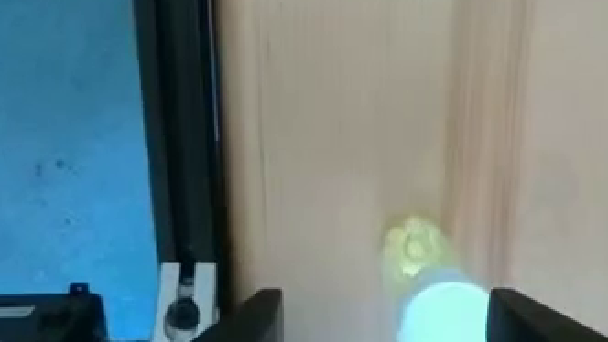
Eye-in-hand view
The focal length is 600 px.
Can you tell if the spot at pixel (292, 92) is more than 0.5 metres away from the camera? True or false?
false
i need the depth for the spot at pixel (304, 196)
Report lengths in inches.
approximately 8.4 inches
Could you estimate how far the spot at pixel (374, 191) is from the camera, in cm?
approximately 21.1 centimetres
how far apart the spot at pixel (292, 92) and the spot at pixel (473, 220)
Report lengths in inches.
approximately 3.1 inches
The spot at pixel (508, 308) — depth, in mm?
approximately 97 millimetres
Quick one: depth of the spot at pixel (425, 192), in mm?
approximately 210 millimetres
